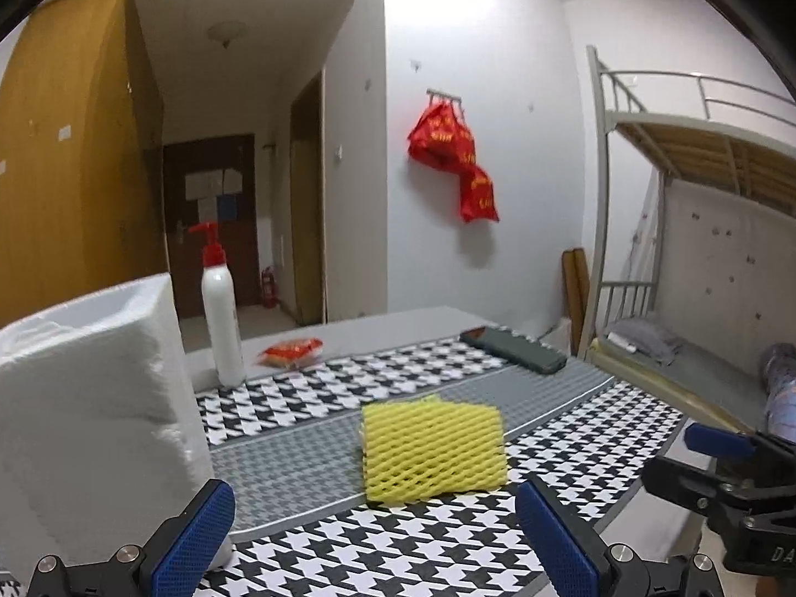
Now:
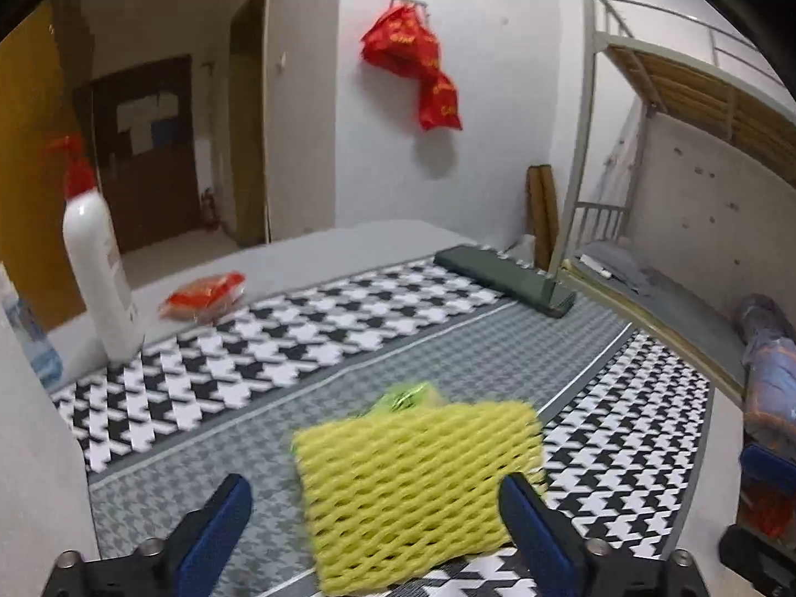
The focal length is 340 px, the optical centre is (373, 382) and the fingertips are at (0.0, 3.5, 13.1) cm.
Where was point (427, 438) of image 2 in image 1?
[431, 416]
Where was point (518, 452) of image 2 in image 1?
[485, 432]
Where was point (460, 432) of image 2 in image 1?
[450, 415]
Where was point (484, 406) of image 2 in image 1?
[466, 405]
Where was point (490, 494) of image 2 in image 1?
[467, 453]
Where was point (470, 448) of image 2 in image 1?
[455, 424]
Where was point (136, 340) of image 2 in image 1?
[242, 374]
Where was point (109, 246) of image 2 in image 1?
[233, 305]
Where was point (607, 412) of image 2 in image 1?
[572, 431]
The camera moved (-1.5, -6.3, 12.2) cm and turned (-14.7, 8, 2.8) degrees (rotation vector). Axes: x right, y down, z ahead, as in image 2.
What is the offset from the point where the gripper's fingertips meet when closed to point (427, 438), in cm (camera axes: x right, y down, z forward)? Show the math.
Match in image 1: (431, 416)
Lens distortion: small
Corrected for the turn = (431, 416) rotated by (14.7, -8, -2.8) degrees = (382, 327)
Shift in y = 327 - 438 = -111 px
Pixels from centre = 327 - 382 = -55 px
Depth = (focal length * move down - pixels from centre * move ahead) / shift = (340 * (-6.3) - (-55) * 12.2) / (-111) = (-2142 - (-671)) / (-111) = -1471 / (-111) = 13.3 cm
Right of the camera = (x - centre x) * depth / focal length = (427 - 373) * 13.3 / 340 = 2.1 cm
Down from the camera = (y - centre y) * depth / focal length = (438 - 382) * 13.3 / 340 = 2.2 cm
Offset = (right, down, depth) - fingertips = (2.1, 2.2, 13.3) - (0.0, 3.5, 13.1) = (2.1, -1.3, 0.2) cm
Between the fingers? maybe
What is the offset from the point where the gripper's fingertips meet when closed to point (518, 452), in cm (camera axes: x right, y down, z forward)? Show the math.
Match in image 1: (485, 432)
Lens distortion: small
Corrected for the turn = (485, 432) rotated by (14.7, -8, -2.8) degrees = (434, 340)
Shift in y = 340 - 452 = -112 px
Pixels from centre = 340 - 382 = -42 px
Depth = (focal length * move down - pixels from centre * move ahead) / shift = (340 * (-6.3) - (-42) * 12.2) / (-112) = (-2142 - (-512.4)) / (-112) = -1629.6 / (-112) = 14.5 cm
Right of the camera: about 6.7 cm
Down from the camera: about 3.3 cm
Offset = (right, down, depth) - fingertips = (6.7, 3.3, 14.5) - (0.0, 3.5, 13.1) = (6.7, -0.2, 1.4) cm
Between the fingers? no
